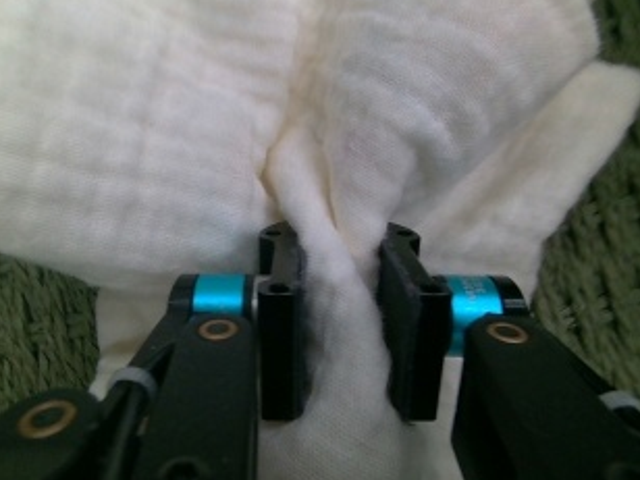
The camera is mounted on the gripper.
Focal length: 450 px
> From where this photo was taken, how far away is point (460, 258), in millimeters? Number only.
105
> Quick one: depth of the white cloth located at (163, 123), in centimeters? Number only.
10.6
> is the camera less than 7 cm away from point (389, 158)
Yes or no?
no
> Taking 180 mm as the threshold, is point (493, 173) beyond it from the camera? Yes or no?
no
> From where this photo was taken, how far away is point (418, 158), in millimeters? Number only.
105
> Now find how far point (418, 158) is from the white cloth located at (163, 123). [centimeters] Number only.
6.1
